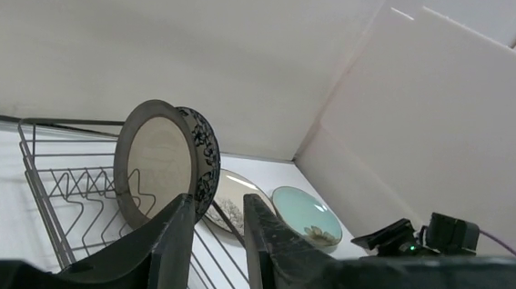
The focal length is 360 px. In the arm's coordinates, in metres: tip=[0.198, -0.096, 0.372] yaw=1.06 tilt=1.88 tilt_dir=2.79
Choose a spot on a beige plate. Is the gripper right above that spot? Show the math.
Beige plate: pixel (154, 160)
Spot straight below the gripper: below the picture
Offset right in the picture ≈ -0.017 m
Offset up in the picture ≈ 0.380 m
Picture right, in the arm's axes = (cos(yaw), sin(yaw)) = (cos(1.06), sin(1.06)) = (0.489, 0.872)
Picture up, in the arm's axes = (-sin(yaw), cos(yaw)) = (-0.872, 0.489)
Move = offset right × picture right + offset up × picture up = -0.017 × (0.489, 0.872) + 0.380 × (-0.872, 0.489) = (-0.340, 0.171) m
Target = tip + move = (0.198, -0.096) + (-0.340, 0.171) = (-0.142, 0.075) m
Length of the move = √((-0.340)² + 0.171²) = 0.381 m
Lined up (within 0.02 m)? 0.381 ≥ 0.02, so no
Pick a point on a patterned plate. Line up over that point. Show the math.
Patterned plate: pixel (207, 148)
Spot straight below the gripper: below the picture
Offset right in the picture ≈ 0.044 m
Offset up in the picture ≈ 0.330 m
Picture right, in the arm's axes = (cos(yaw), sin(yaw)) = (cos(1.06), sin(1.06)) = (0.489, 0.872)
Picture up, in the arm's axes = (-sin(yaw), cos(yaw)) = (-0.872, 0.489)
Move = offset right × picture right + offset up × picture up = 0.044 × (0.489, 0.872) + 0.330 × (-0.872, 0.489) = (-0.266, 0.200) m
Target = tip + move = (0.198, -0.096) + (-0.266, 0.200) = (-0.068, 0.104) m
Length of the move = √((-0.266)² + 0.200²) = 0.333 m
Lined up to begin with (within 0.02 m)? 0.333 ≥ 0.02, so no
